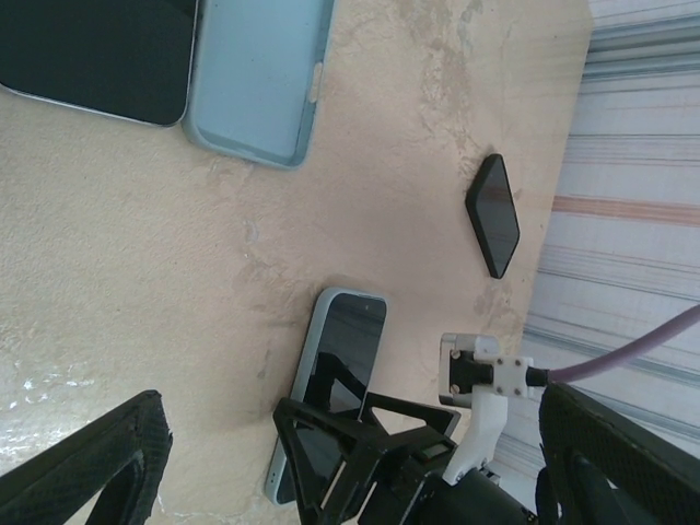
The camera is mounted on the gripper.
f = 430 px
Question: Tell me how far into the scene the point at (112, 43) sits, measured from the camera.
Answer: 6.3 in.

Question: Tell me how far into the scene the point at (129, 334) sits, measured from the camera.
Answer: 7.5 in.

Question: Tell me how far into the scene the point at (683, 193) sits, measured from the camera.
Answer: 24.4 in.

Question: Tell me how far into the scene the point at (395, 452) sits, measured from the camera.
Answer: 8.3 in.

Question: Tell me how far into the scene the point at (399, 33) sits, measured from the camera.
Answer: 11.8 in.

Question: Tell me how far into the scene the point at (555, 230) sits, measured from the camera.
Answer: 28.3 in.

